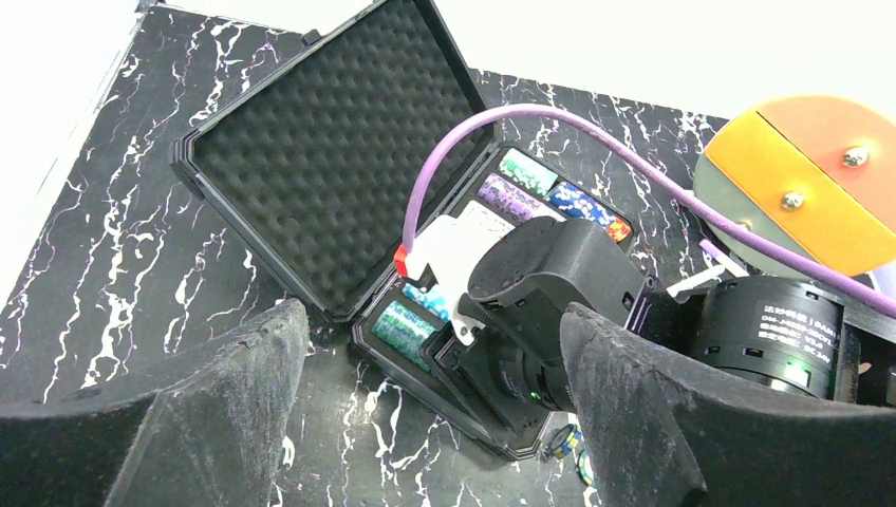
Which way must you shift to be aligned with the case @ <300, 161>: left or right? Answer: left
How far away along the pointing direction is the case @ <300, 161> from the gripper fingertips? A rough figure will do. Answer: 26cm from the fingertips.
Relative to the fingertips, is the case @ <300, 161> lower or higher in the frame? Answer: The case @ <300, 161> is higher in the frame.
